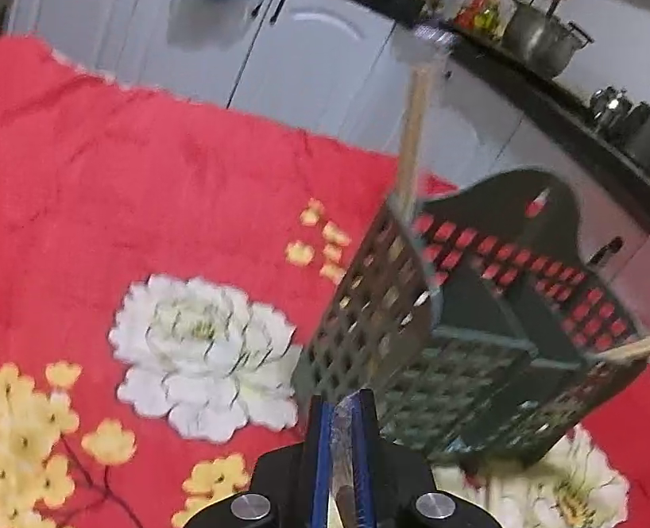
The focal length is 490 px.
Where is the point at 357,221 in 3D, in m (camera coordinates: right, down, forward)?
(0.029, -0.037, 0.431)

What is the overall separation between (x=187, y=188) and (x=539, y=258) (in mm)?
257

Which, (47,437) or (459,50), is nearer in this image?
(47,437)

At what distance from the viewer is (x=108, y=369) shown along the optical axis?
0.217 meters

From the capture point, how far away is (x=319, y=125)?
5.617ft

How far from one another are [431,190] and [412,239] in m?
0.409

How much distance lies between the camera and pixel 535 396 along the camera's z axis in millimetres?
236

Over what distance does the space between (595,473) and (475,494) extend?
13.2cm

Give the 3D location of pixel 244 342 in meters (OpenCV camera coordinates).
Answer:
(-0.045, 0.044, 0.269)

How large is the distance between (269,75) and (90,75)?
1189 mm

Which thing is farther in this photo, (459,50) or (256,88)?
(256,88)

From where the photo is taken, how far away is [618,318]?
266 mm

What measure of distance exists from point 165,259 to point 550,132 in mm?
735

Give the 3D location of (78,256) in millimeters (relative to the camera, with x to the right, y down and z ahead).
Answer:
(-144, -6, 262)

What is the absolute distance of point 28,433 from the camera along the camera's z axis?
0.569ft

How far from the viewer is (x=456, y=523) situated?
70 millimetres

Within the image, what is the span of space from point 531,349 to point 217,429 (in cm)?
15.0

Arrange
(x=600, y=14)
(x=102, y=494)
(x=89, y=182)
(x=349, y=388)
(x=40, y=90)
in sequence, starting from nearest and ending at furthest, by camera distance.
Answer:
(x=102, y=494) → (x=349, y=388) → (x=89, y=182) → (x=40, y=90) → (x=600, y=14)

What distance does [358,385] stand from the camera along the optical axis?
0.685 ft

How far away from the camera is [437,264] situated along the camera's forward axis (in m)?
0.254

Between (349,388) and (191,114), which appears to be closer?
(349,388)

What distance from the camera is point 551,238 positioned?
262mm

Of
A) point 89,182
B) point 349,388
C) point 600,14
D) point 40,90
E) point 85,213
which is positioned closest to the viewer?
point 349,388
